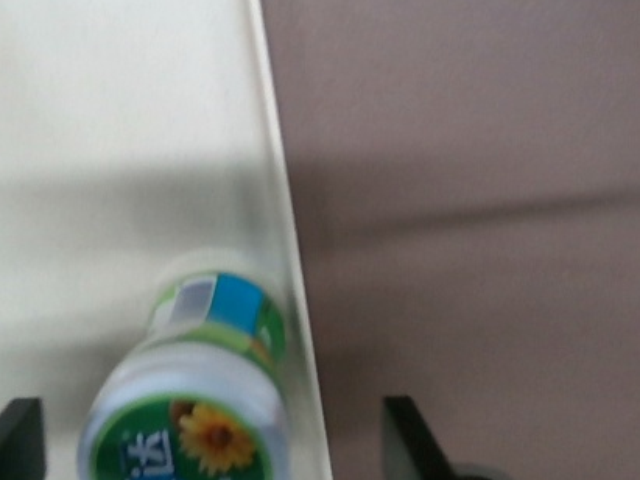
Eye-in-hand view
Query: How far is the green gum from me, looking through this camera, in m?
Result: 0.148
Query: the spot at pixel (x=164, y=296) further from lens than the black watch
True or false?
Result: Black watch not visible.
